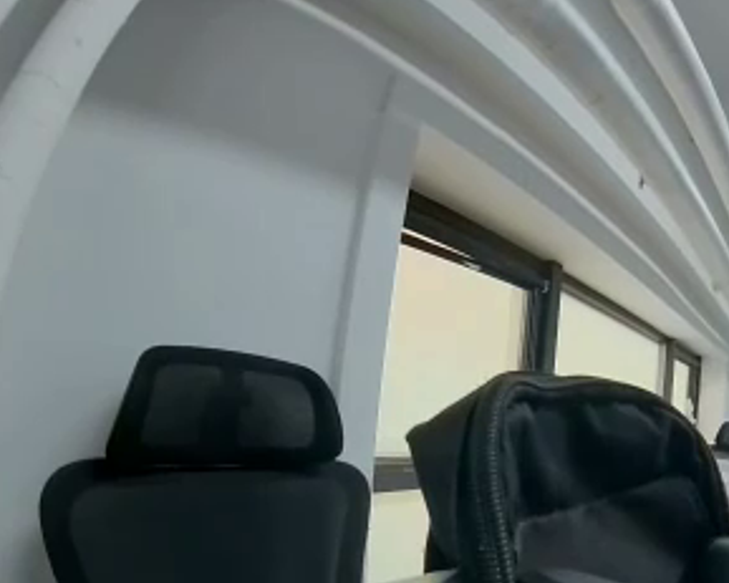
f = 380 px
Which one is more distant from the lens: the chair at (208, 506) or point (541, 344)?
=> Point (541, 344), it's more distant.
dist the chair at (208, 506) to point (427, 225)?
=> Close to 1.01 m.
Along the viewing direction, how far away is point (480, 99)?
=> 1.07 m or so.
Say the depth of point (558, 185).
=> 1.21 m.
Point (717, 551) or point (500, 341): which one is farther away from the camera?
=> Point (500, 341) is the more distant one.
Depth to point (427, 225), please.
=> That's 1.27 m.
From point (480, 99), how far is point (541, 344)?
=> Looks like 0.96 m.
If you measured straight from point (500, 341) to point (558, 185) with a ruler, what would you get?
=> Roughly 0.64 m in a straight line.
